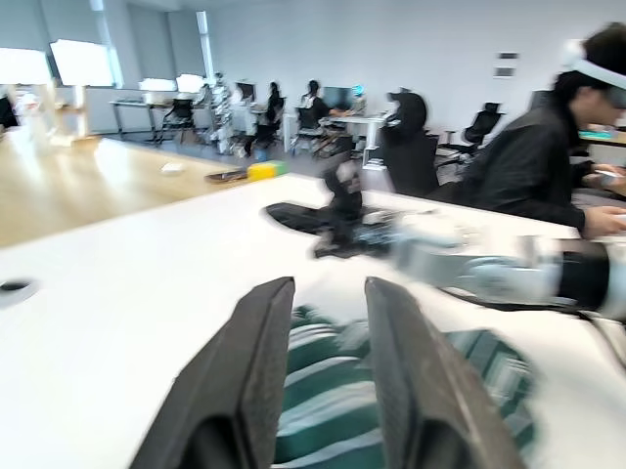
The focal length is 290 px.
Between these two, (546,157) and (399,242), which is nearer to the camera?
(399,242)

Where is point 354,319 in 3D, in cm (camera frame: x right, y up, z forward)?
(3.6, -6.7, 31.5)

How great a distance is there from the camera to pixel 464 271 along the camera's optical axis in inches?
9.93

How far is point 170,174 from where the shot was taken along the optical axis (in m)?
0.782

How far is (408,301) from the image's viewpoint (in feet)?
0.256

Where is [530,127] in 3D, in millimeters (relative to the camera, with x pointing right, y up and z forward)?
(596, 366, 843)

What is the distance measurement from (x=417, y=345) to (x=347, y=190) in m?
0.225

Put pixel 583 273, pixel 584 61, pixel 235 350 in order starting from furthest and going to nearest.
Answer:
pixel 584 61 → pixel 583 273 → pixel 235 350

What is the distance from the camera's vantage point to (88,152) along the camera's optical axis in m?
0.915

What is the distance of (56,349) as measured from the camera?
256 mm

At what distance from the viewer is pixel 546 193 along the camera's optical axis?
85.0cm

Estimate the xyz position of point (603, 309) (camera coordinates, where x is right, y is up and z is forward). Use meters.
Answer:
(0.220, -0.042, 0.230)

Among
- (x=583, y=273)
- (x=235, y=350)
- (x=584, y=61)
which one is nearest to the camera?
(x=235, y=350)

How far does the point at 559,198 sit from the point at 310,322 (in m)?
0.924

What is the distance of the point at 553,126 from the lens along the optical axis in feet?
2.702

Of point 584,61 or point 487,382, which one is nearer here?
point 487,382

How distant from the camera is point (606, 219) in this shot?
2.389 feet

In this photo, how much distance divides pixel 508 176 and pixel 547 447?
83.1 cm

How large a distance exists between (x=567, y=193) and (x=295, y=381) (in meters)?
1.004

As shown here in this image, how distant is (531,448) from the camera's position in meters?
0.208

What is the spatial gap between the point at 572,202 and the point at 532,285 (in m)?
0.866

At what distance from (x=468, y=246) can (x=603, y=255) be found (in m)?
0.097

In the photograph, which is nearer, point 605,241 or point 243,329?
point 243,329
